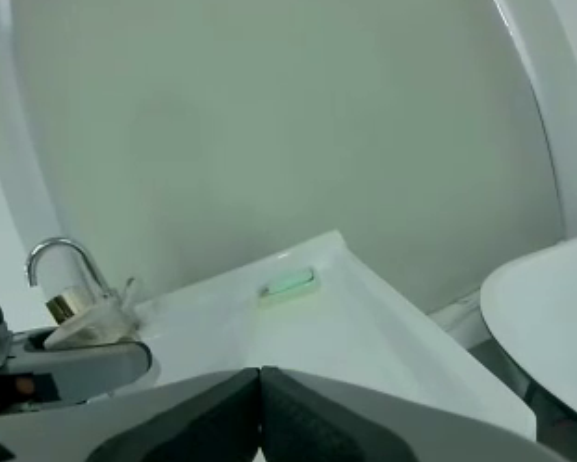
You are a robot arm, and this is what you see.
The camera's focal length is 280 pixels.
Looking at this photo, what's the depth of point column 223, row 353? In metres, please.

~0.453 metres

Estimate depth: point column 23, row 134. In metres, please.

~0.631 metres

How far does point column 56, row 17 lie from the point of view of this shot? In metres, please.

~0.591 metres

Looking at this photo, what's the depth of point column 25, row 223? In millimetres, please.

~582 millimetres

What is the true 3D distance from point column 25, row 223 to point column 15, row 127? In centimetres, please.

~32.7 centimetres

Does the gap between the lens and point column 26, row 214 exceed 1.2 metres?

no

